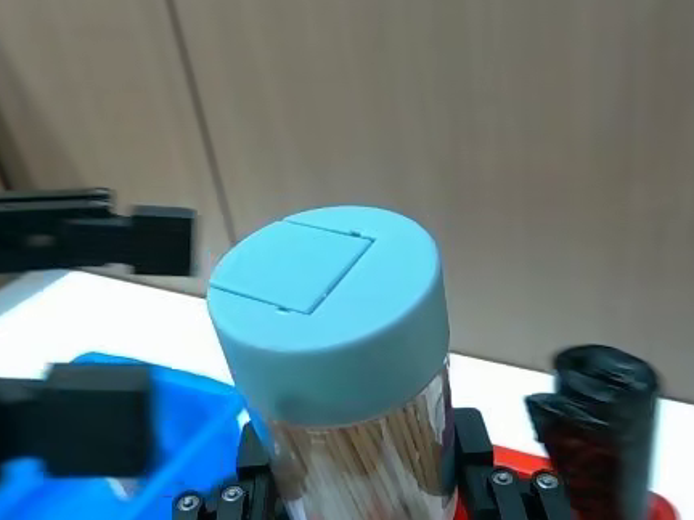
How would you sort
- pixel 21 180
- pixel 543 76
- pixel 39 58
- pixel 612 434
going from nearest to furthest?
pixel 612 434
pixel 543 76
pixel 39 58
pixel 21 180

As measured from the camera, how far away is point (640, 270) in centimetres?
44.6

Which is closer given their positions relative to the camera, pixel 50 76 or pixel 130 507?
pixel 130 507

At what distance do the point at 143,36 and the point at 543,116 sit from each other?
0.38m

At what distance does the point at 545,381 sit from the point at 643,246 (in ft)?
0.49

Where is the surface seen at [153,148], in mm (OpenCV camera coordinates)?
(-202, -117, 659)

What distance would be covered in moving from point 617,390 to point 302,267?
0.639ft

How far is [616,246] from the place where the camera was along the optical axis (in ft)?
1.47

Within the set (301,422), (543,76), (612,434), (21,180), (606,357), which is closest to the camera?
(301,422)

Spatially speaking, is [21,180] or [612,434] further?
[21,180]

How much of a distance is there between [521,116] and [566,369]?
0.709 feet

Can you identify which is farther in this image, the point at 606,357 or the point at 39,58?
the point at 39,58

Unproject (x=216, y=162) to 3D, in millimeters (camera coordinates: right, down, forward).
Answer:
(-128, -96, 620)

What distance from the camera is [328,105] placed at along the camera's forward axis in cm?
51.8

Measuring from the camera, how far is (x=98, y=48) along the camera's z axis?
0.63 m

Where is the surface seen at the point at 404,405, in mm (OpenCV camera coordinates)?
(11, 27, 117)

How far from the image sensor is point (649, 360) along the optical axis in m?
0.48

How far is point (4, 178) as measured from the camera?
843mm

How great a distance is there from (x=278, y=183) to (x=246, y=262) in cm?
46.9

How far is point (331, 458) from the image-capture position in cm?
12.2

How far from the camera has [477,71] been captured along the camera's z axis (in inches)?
17.20

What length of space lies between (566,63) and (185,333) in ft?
1.53

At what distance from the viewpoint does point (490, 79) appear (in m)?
0.43
